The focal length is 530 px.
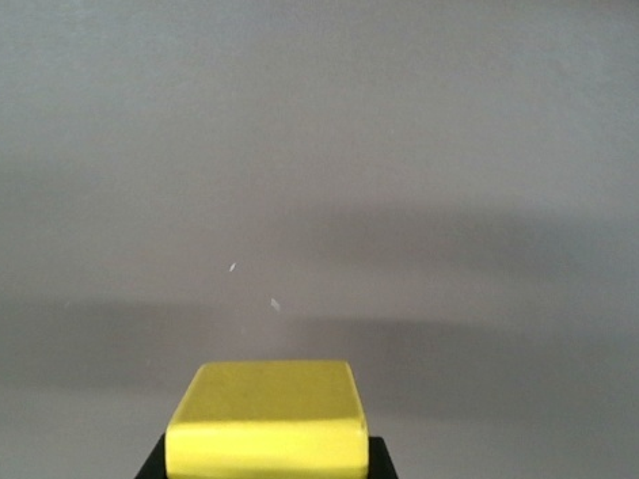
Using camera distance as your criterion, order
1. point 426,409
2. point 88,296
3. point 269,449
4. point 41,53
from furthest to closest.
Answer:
point 426,409
point 88,296
point 41,53
point 269,449

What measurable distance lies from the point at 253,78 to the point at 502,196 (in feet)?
0.449

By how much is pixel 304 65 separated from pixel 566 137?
0.134 metres

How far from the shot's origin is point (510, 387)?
0.295m

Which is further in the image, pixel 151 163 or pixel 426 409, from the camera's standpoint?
pixel 426 409

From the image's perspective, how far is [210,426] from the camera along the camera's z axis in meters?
0.126

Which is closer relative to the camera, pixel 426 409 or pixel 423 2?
pixel 423 2

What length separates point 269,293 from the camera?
0.276 m

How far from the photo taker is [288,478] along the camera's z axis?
12.6 cm

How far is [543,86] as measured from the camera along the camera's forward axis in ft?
0.850

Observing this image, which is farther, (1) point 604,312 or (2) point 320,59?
(1) point 604,312

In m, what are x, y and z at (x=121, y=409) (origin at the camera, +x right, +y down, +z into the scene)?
(-0.111, 0.095, 0.287)

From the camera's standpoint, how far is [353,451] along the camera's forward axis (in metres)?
0.127

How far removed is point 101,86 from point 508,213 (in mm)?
210

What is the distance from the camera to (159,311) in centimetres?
27.6

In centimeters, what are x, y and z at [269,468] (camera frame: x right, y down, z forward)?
(-1.2, 5.6, 12.5)

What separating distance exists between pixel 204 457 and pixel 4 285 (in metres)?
0.201

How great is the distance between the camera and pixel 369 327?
0.283 m

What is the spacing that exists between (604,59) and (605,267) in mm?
106

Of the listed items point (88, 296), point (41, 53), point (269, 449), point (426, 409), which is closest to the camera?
point (269, 449)

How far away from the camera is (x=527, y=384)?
29.5 centimetres

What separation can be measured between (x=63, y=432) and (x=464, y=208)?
0.254 m

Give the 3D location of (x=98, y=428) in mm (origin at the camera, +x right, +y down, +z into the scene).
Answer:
(-126, 107, 289)
